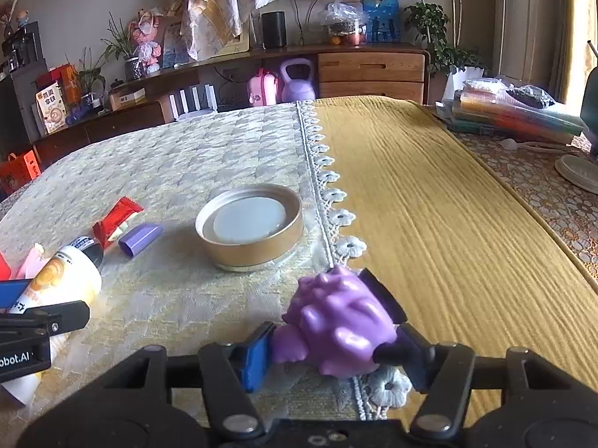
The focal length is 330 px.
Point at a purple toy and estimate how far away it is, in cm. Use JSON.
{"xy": [334, 329], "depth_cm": 11.4}
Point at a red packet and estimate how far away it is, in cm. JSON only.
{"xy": [116, 222], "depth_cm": 23.3}
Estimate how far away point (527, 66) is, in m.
1.177
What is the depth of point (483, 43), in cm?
131.7
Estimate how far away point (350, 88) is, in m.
1.385
